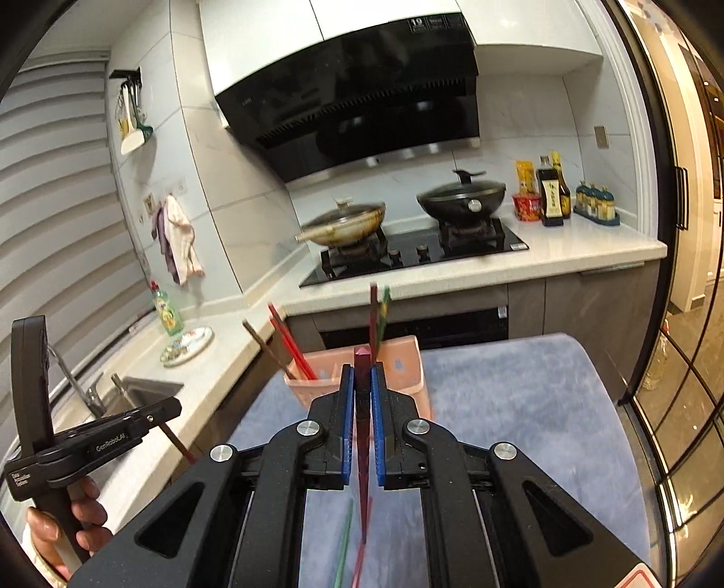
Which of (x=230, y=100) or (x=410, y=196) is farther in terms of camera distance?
(x=410, y=196)

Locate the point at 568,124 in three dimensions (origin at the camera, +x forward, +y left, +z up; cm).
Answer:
(82.9, -94.3, 82.9)

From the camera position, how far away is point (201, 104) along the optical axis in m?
0.68

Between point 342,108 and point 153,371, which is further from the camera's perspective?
point 342,108

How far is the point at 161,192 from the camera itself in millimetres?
756

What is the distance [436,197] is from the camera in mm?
826

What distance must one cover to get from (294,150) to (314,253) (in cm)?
50.1

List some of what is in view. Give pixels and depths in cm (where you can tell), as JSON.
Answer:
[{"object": "dark red chopstick", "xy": [362, 434]}, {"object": "holder", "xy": [407, 362], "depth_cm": 38.7}]

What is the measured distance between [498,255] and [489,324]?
204 millimetres

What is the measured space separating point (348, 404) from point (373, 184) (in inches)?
48.78

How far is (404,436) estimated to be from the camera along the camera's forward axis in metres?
0.07

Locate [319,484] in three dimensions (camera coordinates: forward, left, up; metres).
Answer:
(0.065, 0.012, -0.049)

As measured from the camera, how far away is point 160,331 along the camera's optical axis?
0.94 metres

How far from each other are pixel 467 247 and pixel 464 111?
549 mm

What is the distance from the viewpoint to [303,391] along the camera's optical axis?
373mm

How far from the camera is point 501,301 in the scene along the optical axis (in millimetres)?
727

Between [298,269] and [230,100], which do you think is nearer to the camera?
[230,100]

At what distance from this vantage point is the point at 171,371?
0.65 meters
